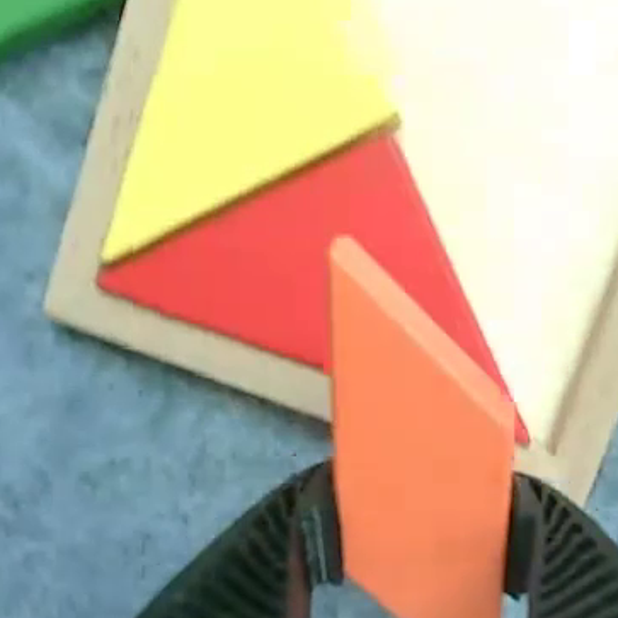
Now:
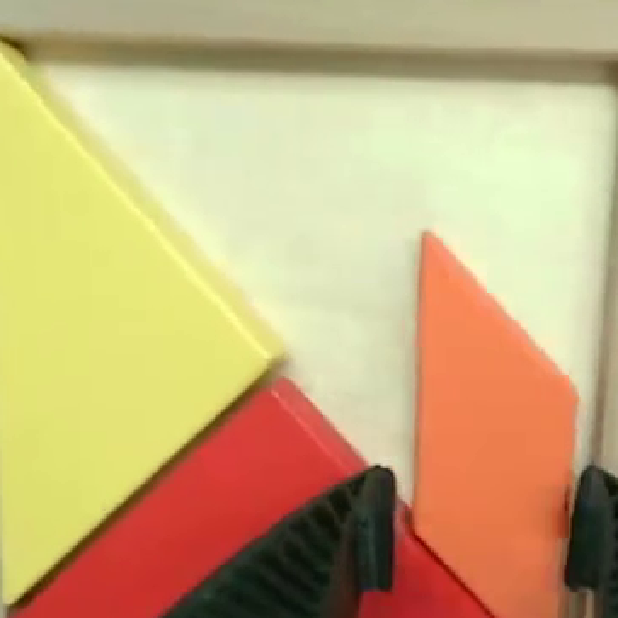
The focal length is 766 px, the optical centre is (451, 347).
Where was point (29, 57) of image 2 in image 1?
out of view
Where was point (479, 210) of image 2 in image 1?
[599, 53]
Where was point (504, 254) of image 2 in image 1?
[609, 95]
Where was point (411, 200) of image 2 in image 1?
[547, 30]
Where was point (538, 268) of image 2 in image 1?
out of view
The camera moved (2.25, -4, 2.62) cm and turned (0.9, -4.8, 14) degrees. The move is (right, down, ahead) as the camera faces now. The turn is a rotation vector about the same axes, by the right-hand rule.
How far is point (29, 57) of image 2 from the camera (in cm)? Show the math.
In image 1: out of view, so can't triangulate
Depth ≈ 12.4 cm
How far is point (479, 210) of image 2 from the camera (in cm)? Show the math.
In image 1: (599, 53)
Lens distortion: small
With the camera's turn undone = (599, 53) rotated by (-0.9, 4.8, -14) degrees = (589, 27)
Parallax in y = 27 - 210 = -183 px
Pixels from centre = 27 - 347 = -320 px
Depth = (focal length × move down - pixels from centre × move ahead) / parallax = (766 × (-4) - (-320) × 2.62) / (-183) = (-3064 - (-838.4)) / (-183) = -2225.6 / (-183) = 12.2 cm
